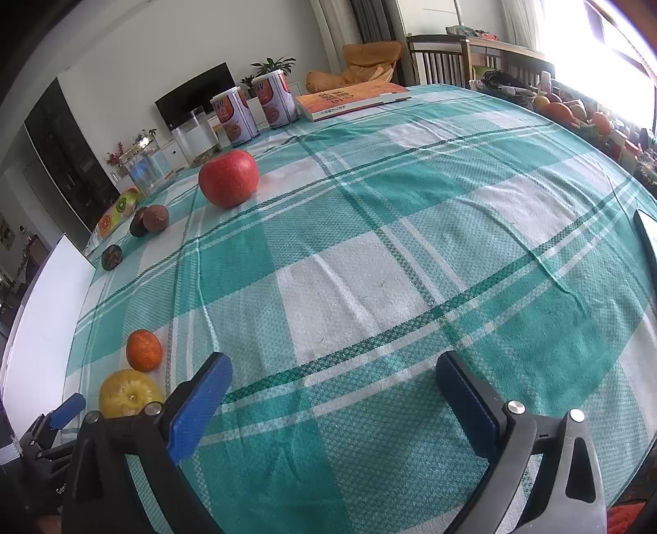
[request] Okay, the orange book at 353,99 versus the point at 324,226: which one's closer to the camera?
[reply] point at 324,226
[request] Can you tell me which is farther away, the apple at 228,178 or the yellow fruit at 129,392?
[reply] apple
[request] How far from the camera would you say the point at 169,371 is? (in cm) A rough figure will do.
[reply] 14
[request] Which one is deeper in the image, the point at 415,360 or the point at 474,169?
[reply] point at 474,169
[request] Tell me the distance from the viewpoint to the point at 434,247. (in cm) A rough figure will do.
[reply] 16
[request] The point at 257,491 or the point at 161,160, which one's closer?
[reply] point at 257,491
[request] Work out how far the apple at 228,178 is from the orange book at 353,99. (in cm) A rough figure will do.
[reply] 31
